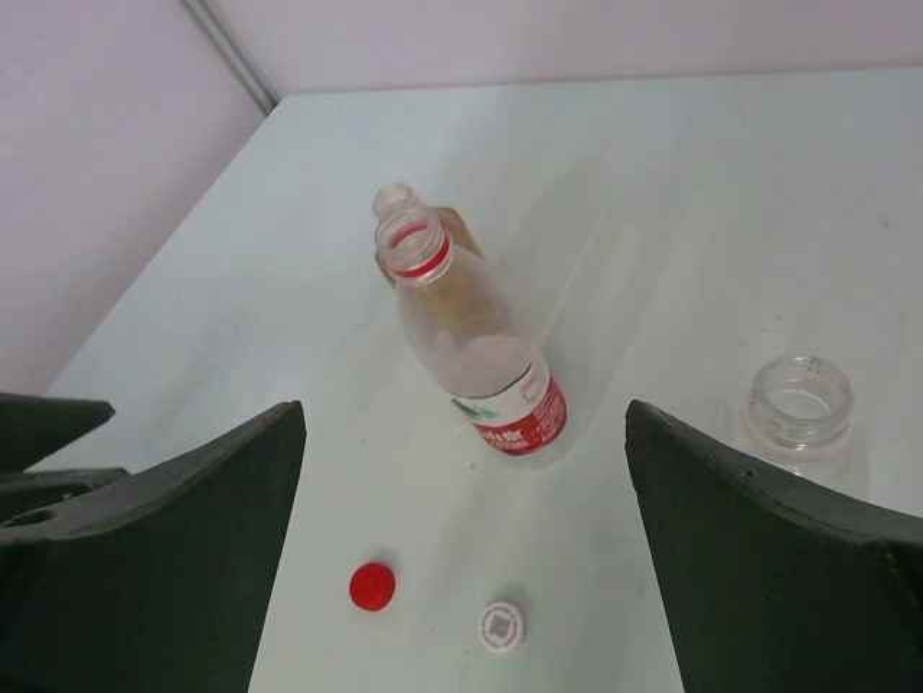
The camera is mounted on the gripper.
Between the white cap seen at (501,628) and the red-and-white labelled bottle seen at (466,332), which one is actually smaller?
The white cap
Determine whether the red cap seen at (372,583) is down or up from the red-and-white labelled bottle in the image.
Down
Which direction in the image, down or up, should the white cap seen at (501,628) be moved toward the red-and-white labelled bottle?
Up
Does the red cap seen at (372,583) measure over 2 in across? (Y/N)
N
